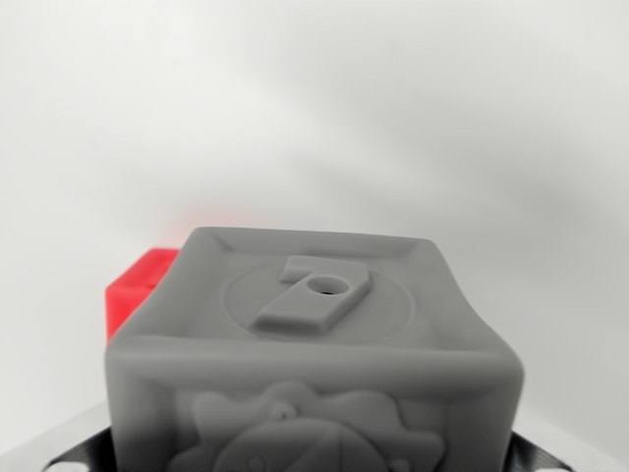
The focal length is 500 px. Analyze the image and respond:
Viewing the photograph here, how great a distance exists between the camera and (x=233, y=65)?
22.0cm

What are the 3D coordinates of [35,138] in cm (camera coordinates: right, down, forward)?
(-13.1, -4.5, 22.9)

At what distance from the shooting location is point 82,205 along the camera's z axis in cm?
23.7

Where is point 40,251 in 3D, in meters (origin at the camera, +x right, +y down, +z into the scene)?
(-0.137, 0.007, 0.243)

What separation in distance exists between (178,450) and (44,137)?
20.2 cm

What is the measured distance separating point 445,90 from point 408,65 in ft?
0.066

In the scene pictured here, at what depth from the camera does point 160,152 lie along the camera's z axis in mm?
230

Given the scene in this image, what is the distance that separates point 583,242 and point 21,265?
0.897ft

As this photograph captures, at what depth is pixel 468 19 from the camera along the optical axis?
21.4cm

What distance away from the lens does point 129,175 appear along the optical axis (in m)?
0.233

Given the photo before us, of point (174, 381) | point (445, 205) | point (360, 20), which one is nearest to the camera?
point (174, 381)

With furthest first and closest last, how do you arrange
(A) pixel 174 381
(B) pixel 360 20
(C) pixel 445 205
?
(C) pixel 445 205 → (B) pixel 360 20 → (A) pixel 174 381

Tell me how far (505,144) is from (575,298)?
0.087 m

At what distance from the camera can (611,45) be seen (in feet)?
0.712

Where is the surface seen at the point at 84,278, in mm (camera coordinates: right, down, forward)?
(-118, 20, 247)

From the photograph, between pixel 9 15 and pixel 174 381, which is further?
pixel 9 15

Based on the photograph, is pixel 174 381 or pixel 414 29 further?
pixel 414 29

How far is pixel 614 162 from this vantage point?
0.231 m

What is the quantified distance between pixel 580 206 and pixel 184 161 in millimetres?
187

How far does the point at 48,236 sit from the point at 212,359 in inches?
8.29

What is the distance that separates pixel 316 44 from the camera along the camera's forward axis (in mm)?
218

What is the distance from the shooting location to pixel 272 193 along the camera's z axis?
23.5 cm

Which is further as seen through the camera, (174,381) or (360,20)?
(360,20)
